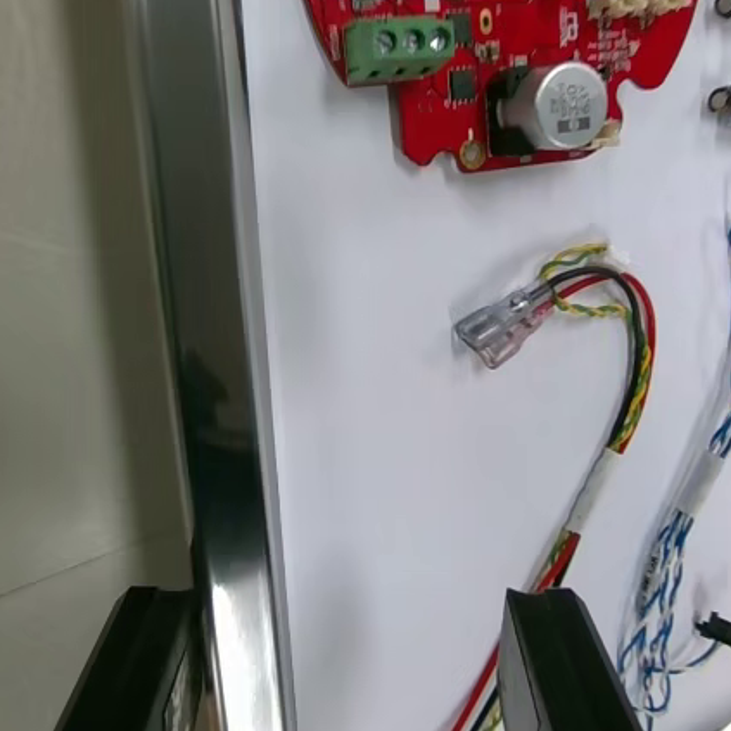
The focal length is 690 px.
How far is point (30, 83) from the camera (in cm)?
10.4
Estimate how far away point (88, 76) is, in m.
0.109
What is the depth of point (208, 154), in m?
0.089
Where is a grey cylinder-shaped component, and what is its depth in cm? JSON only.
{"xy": [565, 108], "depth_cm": 12.3}
